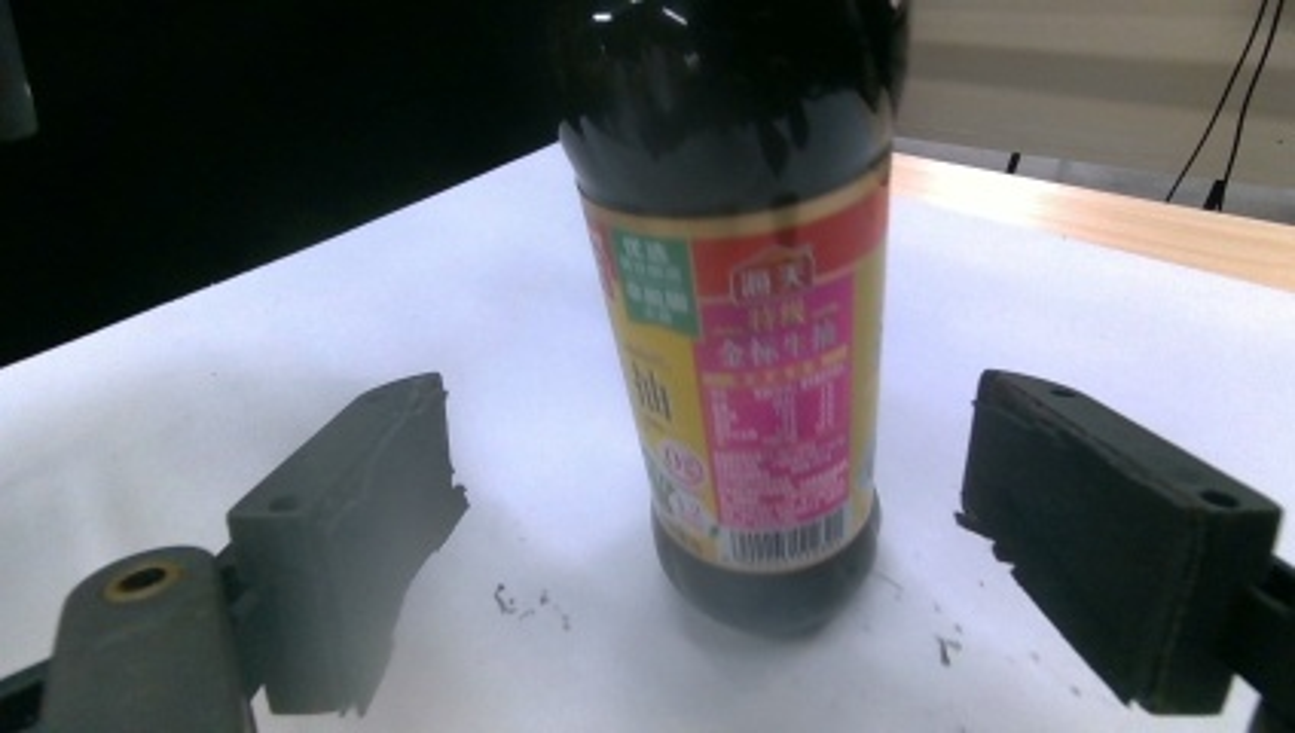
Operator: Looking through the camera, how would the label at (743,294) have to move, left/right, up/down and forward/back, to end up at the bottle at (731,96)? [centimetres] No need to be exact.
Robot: left: 0 cm, up: 3 cm, back: 2 cm
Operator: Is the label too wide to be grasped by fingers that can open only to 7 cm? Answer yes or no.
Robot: no
